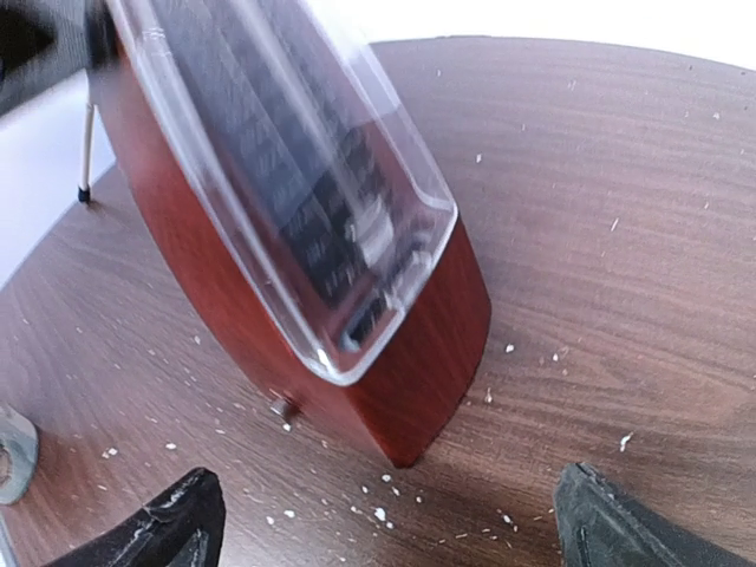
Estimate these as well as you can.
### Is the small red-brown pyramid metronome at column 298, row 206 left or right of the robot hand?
left

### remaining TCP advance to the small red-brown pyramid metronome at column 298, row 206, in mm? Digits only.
40

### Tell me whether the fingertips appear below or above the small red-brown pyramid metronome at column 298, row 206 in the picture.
below

